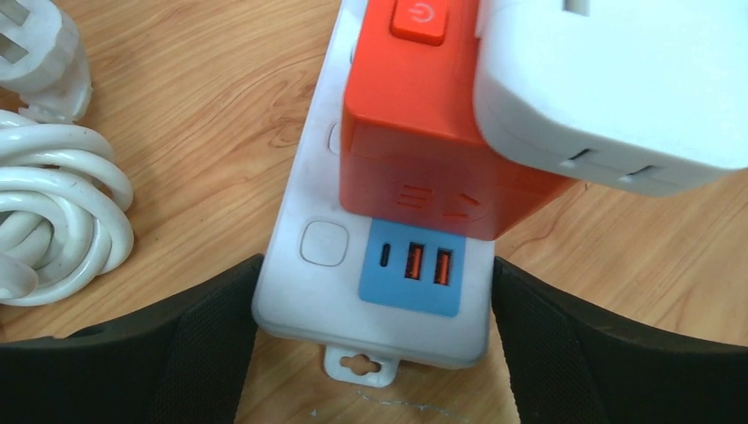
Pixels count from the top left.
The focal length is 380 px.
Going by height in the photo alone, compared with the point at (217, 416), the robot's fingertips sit higher.
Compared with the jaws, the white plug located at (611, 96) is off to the right.
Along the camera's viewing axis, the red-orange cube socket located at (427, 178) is 10 cm out.
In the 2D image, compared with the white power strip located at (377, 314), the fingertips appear higher.
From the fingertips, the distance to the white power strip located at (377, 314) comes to 3 cm.
